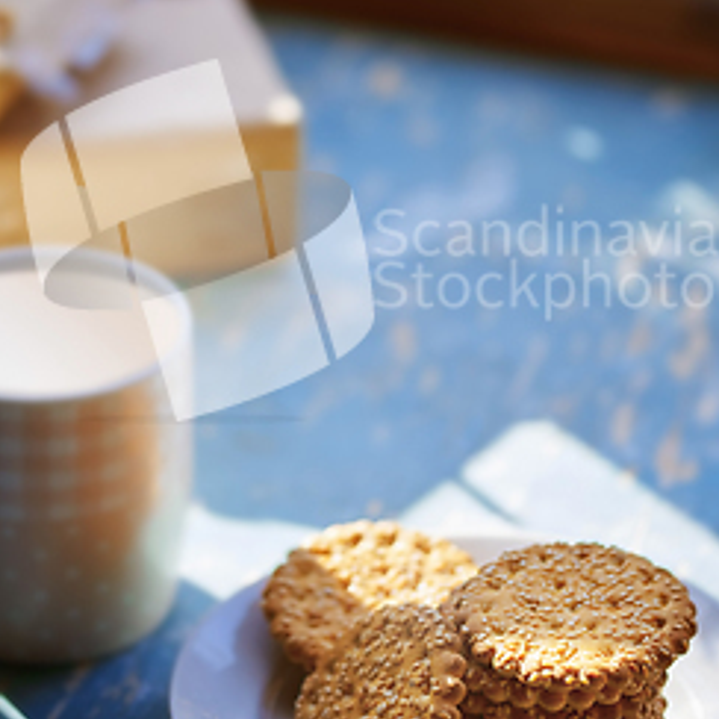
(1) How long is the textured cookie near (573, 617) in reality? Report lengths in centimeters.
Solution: 6.4 centimetres.
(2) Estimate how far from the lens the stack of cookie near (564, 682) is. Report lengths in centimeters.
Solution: 63.9 centimetres.
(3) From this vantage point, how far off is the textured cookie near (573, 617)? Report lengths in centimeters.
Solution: 66.1 centimetres.
